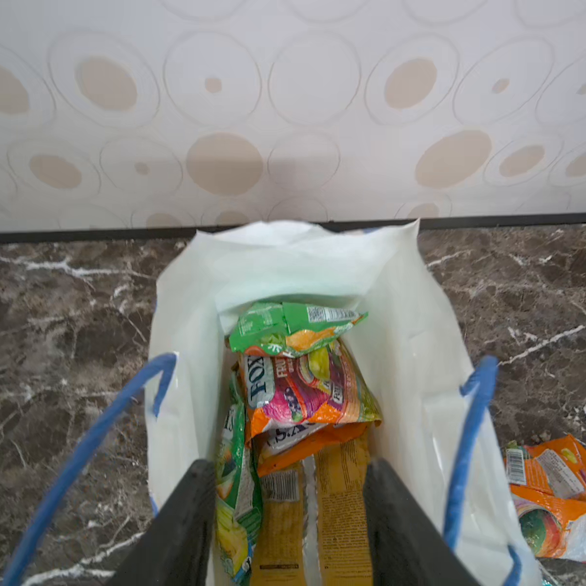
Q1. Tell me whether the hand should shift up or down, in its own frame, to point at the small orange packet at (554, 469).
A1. Move down.

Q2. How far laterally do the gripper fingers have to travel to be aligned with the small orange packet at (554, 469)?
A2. About 31.2 centimetres right, I think.

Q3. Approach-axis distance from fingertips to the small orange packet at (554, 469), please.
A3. It's 19.1 centimetres.

